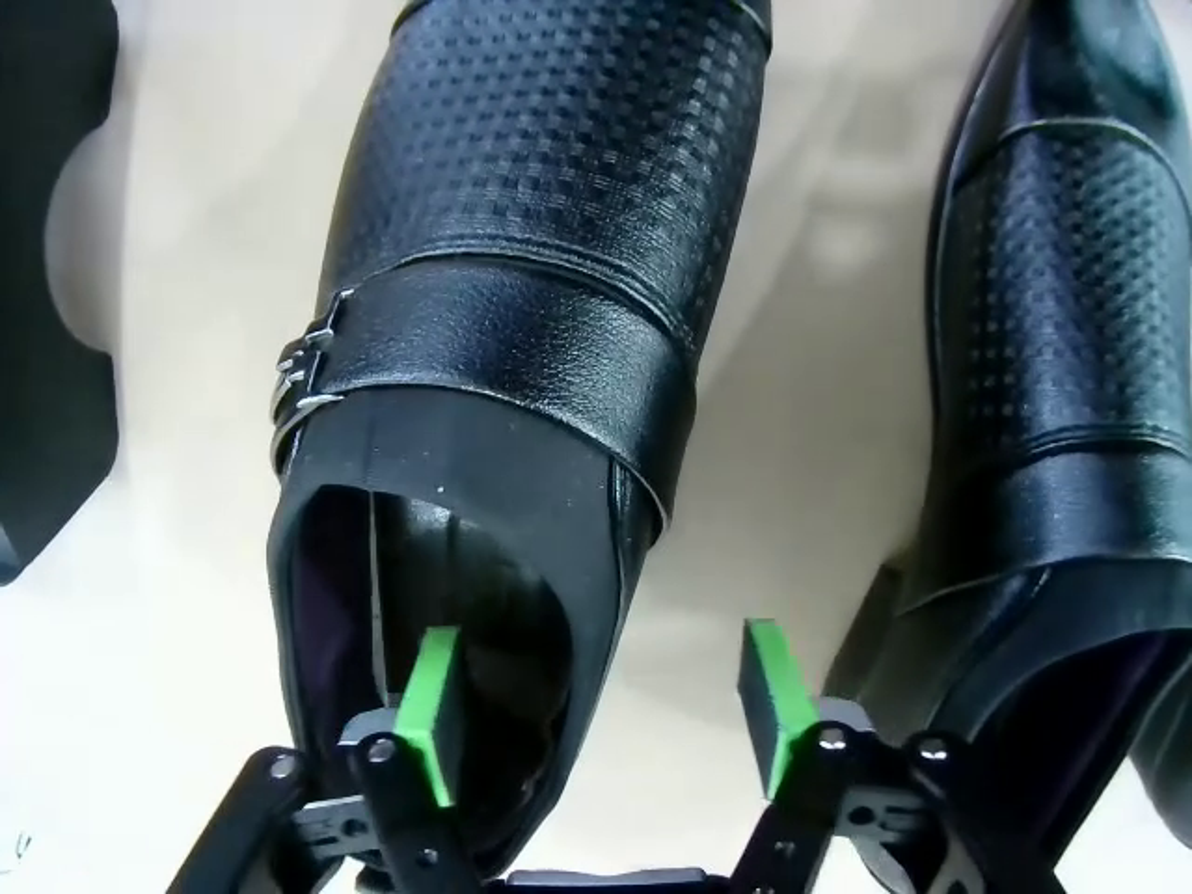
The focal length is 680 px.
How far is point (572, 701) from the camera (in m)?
0.107
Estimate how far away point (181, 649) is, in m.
0.232
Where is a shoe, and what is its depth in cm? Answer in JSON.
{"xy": [487, 399], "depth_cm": 10.0}
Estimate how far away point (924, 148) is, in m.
0.155
